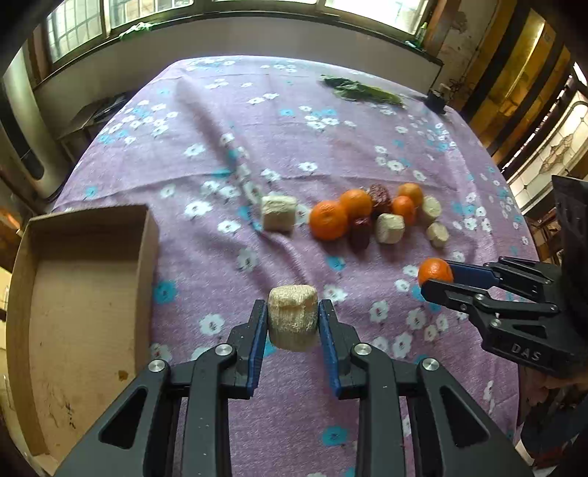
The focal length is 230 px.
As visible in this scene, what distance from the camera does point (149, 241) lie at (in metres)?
0.159

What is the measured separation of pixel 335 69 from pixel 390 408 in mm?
655

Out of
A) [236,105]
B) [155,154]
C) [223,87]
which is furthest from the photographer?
[223,87]

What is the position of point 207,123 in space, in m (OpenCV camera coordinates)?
(-0.117, -0.169, 0.259)

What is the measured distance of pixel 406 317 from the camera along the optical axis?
7.51 inches

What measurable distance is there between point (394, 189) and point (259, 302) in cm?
23.5

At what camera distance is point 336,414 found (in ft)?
0.479

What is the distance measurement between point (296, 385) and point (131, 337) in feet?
0.471

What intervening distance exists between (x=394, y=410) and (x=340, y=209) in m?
0.176

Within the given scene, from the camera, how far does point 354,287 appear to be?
0.196 metres

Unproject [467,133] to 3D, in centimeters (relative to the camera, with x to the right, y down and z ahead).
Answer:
(50.5, -33.0, 44.4)

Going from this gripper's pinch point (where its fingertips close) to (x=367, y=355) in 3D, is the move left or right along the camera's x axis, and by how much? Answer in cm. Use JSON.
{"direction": "right", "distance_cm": 2.7}

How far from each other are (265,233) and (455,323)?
0.756 ft

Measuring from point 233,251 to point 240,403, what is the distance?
0.131 meters

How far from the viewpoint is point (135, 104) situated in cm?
28.7

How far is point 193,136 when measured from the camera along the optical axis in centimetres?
26.3

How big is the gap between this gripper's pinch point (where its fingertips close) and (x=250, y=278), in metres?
0.071

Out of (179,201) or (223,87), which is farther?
(223,87)

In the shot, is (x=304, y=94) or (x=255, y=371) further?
(x=304, y=94)

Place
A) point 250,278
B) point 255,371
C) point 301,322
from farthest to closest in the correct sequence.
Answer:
point 250,278
point 301,322
point 255,371

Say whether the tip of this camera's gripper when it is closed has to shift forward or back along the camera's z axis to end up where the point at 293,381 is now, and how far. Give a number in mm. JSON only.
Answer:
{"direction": "forward", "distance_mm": 25}

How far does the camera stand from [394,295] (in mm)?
199

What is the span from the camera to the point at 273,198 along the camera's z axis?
198 millimetres

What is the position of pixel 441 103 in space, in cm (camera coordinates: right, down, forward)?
(41.0, -39.6, 42.5)

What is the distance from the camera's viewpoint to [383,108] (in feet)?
1.255

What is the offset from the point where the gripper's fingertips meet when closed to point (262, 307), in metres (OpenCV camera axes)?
(-0.015, -0.004, -0.020)

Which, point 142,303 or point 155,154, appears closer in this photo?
point 142,303
